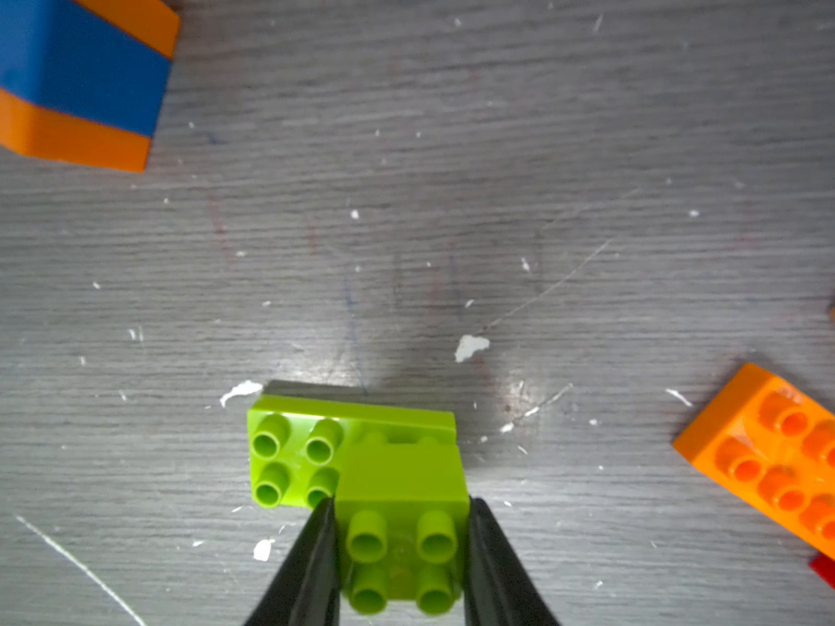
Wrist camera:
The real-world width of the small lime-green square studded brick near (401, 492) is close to 30 mm.
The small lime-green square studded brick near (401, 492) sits 81 mm from the camera.
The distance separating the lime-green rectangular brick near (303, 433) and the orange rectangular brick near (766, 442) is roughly 129 mm.
